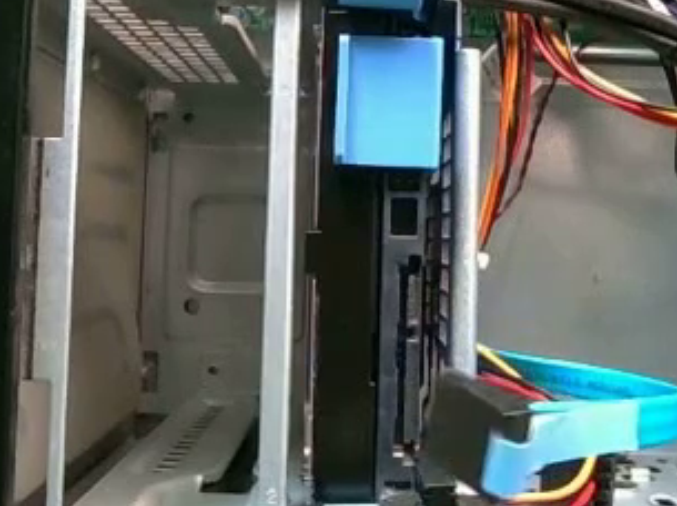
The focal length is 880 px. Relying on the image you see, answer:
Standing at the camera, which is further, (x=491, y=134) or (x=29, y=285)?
(x=491, y=134)

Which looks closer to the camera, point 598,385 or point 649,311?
point 598,385

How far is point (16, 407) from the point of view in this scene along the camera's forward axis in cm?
16.0

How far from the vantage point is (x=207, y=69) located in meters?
0.285

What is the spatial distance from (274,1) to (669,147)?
0.663 feet

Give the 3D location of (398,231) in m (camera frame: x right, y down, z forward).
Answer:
(0.012, -0.004, 0.176)

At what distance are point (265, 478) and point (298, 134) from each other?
0.068 metres

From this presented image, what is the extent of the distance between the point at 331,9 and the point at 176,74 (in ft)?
0.422

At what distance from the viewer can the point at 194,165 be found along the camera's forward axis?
328mm

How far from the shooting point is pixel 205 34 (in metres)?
0.233

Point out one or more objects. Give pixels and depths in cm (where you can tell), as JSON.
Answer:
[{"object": "blue data cable", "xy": [593, 422]}, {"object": "disk", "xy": [382, 285], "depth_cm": 17.6}]

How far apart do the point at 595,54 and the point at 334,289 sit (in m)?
0.191

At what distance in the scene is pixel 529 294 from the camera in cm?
32.9

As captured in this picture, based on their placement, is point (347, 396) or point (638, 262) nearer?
point (347, 396)

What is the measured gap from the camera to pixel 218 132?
12.87 inches

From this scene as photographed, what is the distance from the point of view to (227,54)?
258 millimetres

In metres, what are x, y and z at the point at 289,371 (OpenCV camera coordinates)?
(-0.010, 0.023, 0.179)

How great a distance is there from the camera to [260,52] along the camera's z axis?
26.0cm
